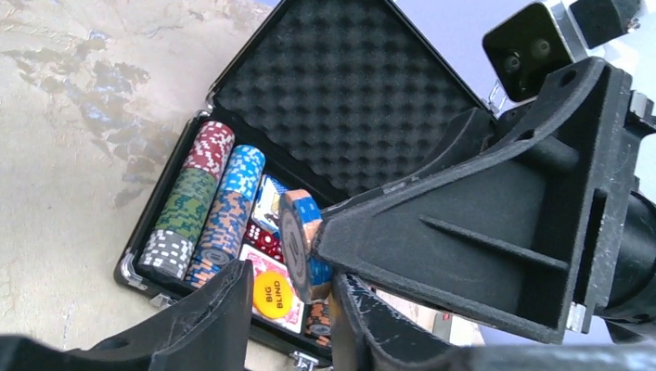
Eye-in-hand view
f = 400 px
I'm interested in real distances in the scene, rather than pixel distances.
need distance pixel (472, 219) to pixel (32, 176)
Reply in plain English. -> distance from pixel (472, 219) to pixel (32, 176) is roughly 34.5 cm
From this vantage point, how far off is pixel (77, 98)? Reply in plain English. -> The estimated depth of pixel (77, 98) from the camera is 37.3 cm.
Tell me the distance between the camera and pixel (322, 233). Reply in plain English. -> The z-distance from the camera to pixel (322, 233) is 12.0 cm.
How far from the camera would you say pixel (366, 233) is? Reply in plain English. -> The depth of pixel (366, 233) is 12.4 cm.
